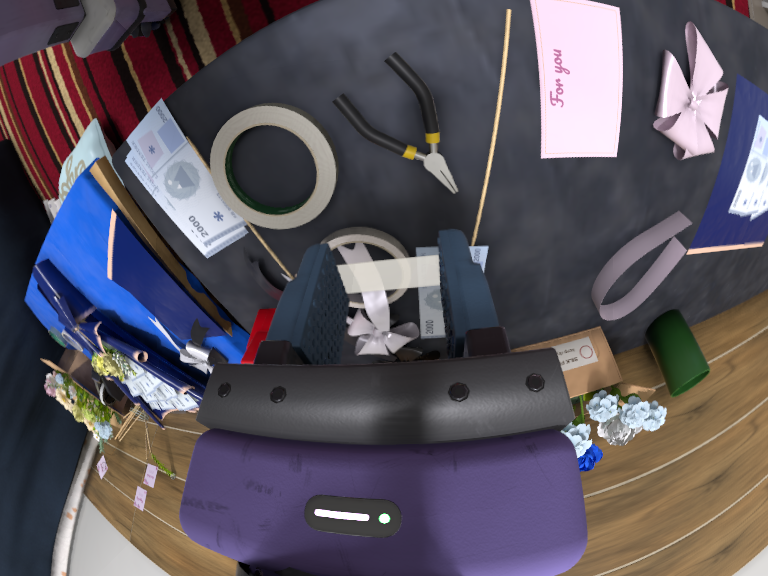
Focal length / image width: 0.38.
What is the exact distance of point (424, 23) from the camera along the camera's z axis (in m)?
0.127

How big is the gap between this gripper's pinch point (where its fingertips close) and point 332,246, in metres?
0.126

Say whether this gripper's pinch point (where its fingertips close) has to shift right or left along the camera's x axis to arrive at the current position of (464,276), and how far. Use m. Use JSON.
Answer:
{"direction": "right", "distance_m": 0.024}

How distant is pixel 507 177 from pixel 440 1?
14.0 centimetres

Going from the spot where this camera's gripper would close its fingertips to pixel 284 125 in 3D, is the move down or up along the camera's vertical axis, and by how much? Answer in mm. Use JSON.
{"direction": "up", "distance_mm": 102}

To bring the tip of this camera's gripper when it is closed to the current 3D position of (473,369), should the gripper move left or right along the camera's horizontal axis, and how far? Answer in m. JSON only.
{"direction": "right", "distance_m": 0.018}

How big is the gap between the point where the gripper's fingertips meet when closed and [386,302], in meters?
0.159

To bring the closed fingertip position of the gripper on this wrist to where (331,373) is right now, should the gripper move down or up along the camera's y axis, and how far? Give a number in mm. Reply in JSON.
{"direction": "down", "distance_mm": 29}

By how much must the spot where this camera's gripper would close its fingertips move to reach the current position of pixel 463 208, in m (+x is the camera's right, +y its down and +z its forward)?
(0.062, -0.056, 0.095)

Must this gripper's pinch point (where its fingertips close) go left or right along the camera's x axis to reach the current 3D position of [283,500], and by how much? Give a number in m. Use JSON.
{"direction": "left", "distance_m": 0.023}

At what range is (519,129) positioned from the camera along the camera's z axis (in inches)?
6.85

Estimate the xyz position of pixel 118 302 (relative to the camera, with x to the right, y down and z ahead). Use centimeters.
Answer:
(-44.0, 2.4, 34.3)

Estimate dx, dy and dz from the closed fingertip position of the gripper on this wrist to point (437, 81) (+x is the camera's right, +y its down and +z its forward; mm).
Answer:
(33, -127, 25)

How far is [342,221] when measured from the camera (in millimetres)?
240

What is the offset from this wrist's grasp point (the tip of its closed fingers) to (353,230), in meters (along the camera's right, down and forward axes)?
(-0.028, -0.040, 0.109)

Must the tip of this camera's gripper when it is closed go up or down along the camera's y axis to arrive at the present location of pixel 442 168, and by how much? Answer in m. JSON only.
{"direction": "up", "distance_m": 0.077}

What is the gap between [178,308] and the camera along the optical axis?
33.9 cm

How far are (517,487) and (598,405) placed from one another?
0.333 metres

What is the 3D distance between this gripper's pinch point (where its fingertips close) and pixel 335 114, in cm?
12.5

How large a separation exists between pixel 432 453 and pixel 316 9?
8.85 inches
